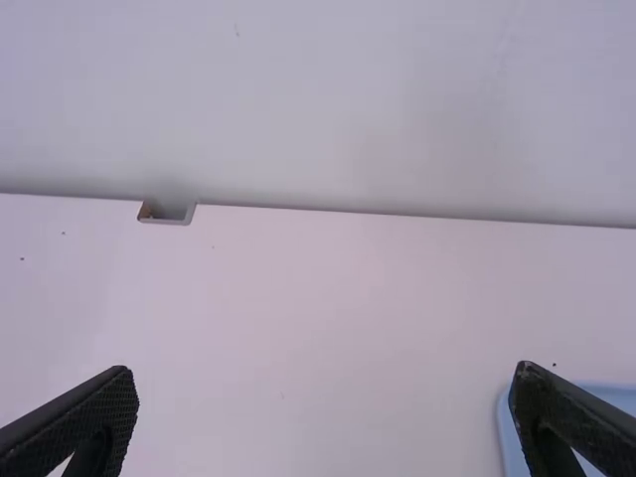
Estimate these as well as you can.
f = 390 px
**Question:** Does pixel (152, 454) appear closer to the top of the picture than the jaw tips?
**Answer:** no

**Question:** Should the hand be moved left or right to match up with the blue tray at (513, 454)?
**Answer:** right

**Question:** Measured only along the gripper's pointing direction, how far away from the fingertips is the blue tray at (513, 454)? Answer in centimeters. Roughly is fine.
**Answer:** ~14 cm

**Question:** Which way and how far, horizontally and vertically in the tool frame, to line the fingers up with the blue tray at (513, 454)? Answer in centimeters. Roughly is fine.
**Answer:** 16 cm right; 22 cm down

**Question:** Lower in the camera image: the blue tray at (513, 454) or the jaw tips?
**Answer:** the blue tray at (513, 454)

